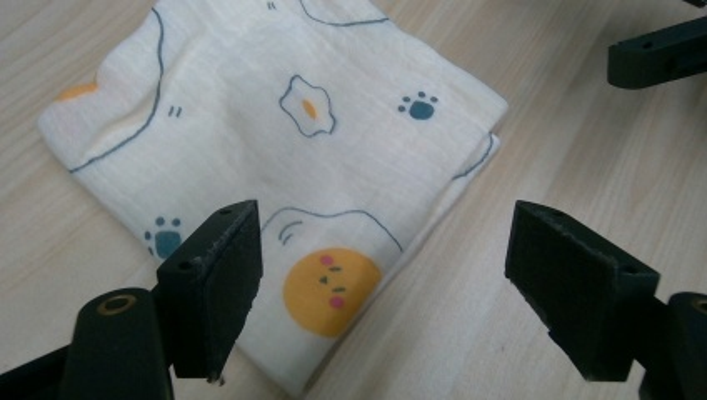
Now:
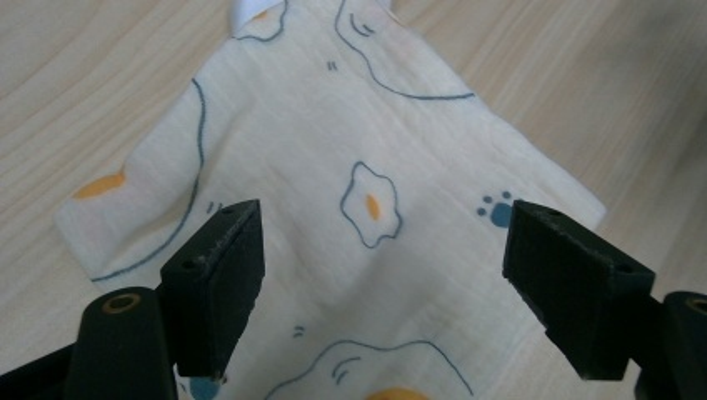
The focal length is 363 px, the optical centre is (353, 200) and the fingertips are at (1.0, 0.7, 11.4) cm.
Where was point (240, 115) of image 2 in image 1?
[194, 38]
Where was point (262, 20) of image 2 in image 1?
out of view
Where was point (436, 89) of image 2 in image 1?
[357, 16]
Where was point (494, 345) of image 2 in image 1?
[418, 210]
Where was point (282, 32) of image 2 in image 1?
out of view
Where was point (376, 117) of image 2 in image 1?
[310, 43]
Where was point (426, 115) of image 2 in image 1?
[350, 38]
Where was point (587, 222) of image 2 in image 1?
[492, 113]
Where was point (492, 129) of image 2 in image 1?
[406, 44]
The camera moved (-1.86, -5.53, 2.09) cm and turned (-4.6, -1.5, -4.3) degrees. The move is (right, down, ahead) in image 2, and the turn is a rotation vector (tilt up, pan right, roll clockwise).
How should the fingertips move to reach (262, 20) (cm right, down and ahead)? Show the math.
Match in image 1: out of view, so can't triangulate
Depth by eye ≈ 15.0 cm
Right of the camera = (x - centre x) × depth / focal length = (262 - 353) × 15.0 / 363 = -3.8 cm
Down from the camera = (y - centre y) × depth / focal length = (20 - 200) × 15.0 / 363 = -7.4 cm
From the fingertips = (right, down, depth) - fingertips = (-3.8, -7.4, 15.0) - (1.0, 0.7, 11.4) = (-4.8, -8.1, 3.6) cm
If I closed now, would that point be between the fingertips? no
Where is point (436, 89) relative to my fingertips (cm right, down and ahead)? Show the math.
Match in image 1: (357, 16)
Lens distortion: small
Corrected for the turn = (357, 16) rotated by (4.6, 1.5, 4.3) degrees = (382, -21)
Parallax in y = -21 - 89 = -110 px
Pixels from centre = -21 - 200 = -221 px
Depth = (focal length × move down - pixels from centre × move ahead) / parallax = (363 × (-5.53) - (-221) × 2.09) / (-110) = (-2007.39 - (-461.89)) / (-110) = -1545.5 / (-110) = 14.1 cm
Right of the camera = (x - centre x) × depth / focal length = (436 - 353) × 14.1 / 363 = 3.2 cm
Down from the camera = (y - centre y) × depth / focal length = (89 - 200) × 14.1 / 363 = -4.3 cm
From the fingertips = (right, down, depth) - fingertips = (3.2, -4.3, 14.1) - (1.0, 0.7, 11.4) = (2.2, -5.0, 2.7) cm
If I closed now, would that point be between the fingertips? no
